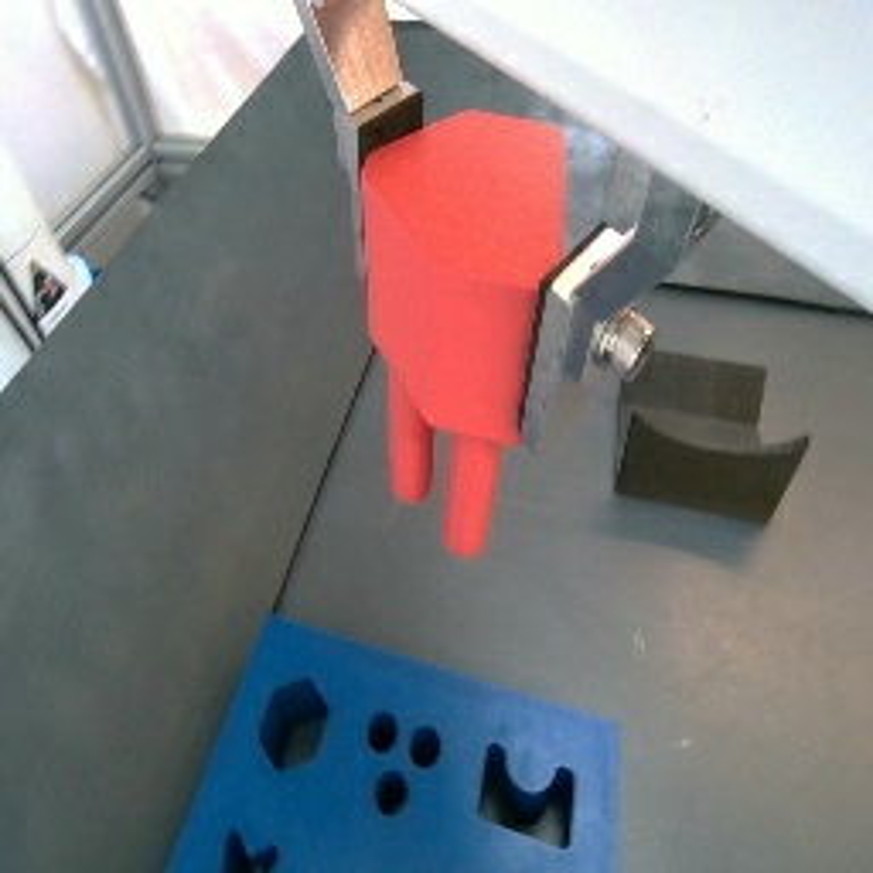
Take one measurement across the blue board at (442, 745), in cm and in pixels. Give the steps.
Physical size ≈ 23.6 cm
Edges: (216, 745), (618, 745)
Apparent size = 618 - 216 = 402 px
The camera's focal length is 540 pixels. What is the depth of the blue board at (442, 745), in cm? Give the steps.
Depth = focal length · physical size / apparent size = 540 · 23.6 / 402 = 31.7 cm
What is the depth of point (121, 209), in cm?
81.5
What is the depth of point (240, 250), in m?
0.466
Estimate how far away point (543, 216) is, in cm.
13.5
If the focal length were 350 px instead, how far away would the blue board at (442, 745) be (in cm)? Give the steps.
Depth = focal length · physical size / apparent size = 350 · 23.6 / 402 = 20.5 cm
